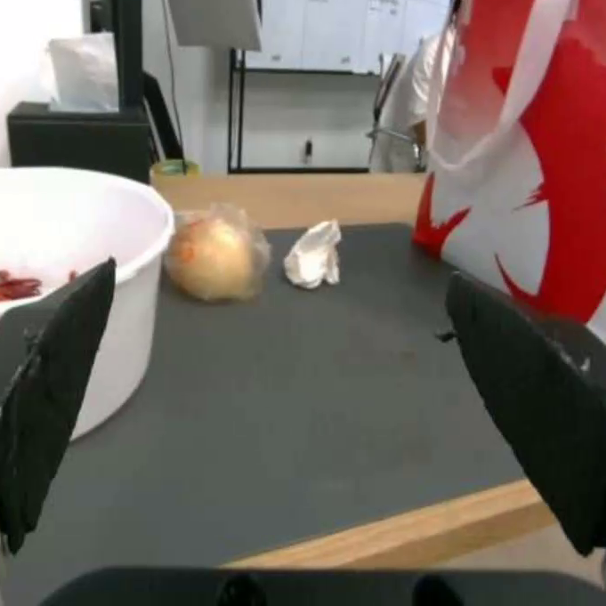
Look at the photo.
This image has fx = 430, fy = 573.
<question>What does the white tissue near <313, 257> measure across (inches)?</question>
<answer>2.2 in</answer>
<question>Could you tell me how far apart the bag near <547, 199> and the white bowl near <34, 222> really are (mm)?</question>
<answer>472 mm</answer>
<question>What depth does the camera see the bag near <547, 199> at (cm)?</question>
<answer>38.4 cm</answer>
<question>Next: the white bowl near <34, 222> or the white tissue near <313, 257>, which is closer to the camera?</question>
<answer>the white bowl</answer>
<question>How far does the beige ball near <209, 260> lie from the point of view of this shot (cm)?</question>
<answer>42.7 cm</answer>
